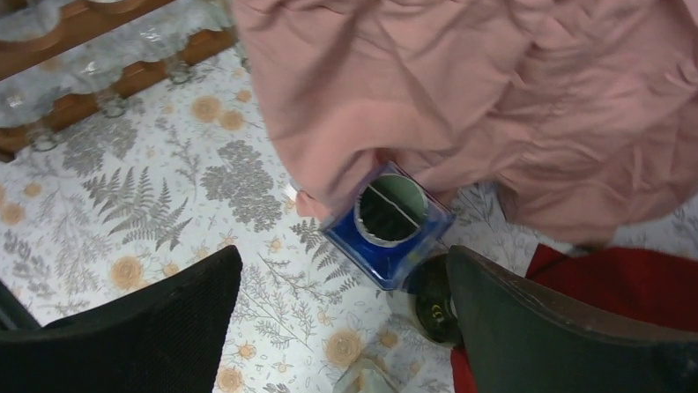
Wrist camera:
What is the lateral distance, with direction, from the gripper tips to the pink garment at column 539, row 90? 11.7 centimeters to the right.
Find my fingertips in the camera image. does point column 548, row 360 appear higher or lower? Lower.
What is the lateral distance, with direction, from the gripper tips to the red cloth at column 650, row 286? 28.7 centimeters to the right.
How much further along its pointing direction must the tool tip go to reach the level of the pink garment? Approx. 11.9 centimeters.
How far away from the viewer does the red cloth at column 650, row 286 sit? Approx. 35.5 centimeters.
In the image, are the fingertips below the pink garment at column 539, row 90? Yes.
